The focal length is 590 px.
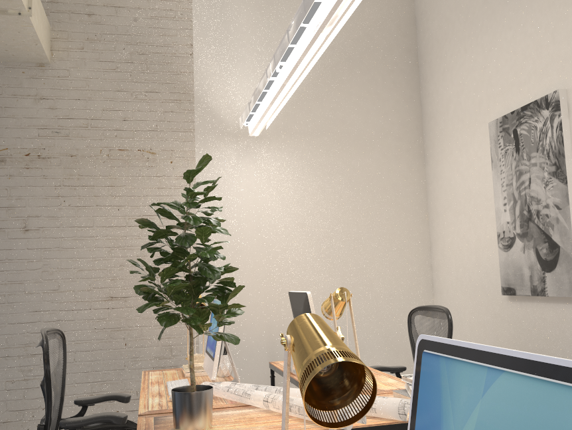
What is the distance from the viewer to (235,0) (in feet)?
16.1

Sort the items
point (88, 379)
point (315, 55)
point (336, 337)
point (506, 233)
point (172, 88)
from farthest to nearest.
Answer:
point (172, 88) → point (88, 379) → point (506, 233) → point (315, 55) → point (336, 337)

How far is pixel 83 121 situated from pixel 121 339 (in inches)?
65.7

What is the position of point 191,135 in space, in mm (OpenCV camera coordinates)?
(-749, -626, 4676)

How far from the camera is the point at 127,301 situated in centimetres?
442

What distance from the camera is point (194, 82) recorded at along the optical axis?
473 centimetres

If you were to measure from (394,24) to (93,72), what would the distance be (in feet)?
8.52

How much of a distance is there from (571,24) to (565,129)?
60cm

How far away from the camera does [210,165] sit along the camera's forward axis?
468 cm

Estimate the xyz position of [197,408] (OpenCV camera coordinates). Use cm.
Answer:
(-33, 73, 222)

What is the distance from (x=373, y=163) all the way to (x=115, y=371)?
263cm

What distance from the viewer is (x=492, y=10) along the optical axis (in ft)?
13.4

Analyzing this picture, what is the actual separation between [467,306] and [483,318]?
0.23m

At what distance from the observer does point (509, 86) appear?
12.8 ft

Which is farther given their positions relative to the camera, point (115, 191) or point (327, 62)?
point (327, 62)

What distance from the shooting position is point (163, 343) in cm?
445

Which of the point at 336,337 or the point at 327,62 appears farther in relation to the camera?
the point at 327,62

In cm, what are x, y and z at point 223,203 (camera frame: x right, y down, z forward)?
(-50, -9, 467)

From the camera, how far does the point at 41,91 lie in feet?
14.6

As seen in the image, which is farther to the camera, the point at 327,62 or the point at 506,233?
the point at 327,62

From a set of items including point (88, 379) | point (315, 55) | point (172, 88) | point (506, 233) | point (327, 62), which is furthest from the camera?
point (327, 62)

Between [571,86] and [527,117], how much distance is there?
1.18 feet

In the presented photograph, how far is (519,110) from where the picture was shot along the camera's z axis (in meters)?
3.71
